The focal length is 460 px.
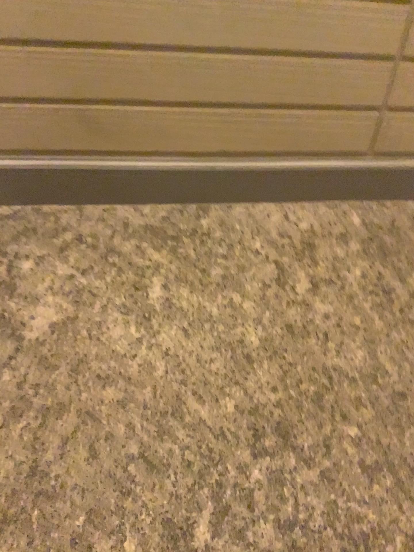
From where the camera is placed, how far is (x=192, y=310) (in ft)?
7.46

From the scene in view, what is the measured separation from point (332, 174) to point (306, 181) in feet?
0.60

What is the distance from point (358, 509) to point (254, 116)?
2194 millimetres

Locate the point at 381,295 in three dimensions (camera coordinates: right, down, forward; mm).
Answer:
(955, 138, 2496)

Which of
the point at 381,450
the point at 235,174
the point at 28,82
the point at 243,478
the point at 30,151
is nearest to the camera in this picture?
the point at 243,478

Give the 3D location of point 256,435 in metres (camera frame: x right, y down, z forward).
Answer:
(0.19, 0.62, 1.73)

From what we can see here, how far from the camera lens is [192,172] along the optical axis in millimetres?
2986

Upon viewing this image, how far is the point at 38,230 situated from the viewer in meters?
2.75

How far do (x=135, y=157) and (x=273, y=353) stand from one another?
1542 millimetres

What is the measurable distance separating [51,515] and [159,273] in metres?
1.32

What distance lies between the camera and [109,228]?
2.82 m

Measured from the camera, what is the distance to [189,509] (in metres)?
1.49

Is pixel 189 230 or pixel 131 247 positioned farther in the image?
pixel 189 230

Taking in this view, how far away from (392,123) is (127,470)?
8.60ft

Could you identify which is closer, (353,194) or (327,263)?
(327,263)

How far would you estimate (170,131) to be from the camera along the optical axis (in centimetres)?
282

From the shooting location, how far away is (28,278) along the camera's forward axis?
238cm

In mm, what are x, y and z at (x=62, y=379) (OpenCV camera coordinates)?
(-585, 446, 1867)

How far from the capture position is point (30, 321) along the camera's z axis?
6.97ft

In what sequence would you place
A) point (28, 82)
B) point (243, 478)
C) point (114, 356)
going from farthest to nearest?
point (28, 82), point (114, 356), point (243, 478)

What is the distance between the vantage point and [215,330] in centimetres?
217

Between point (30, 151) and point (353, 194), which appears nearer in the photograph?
point (30, 151)

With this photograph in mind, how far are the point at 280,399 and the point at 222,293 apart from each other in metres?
0.70
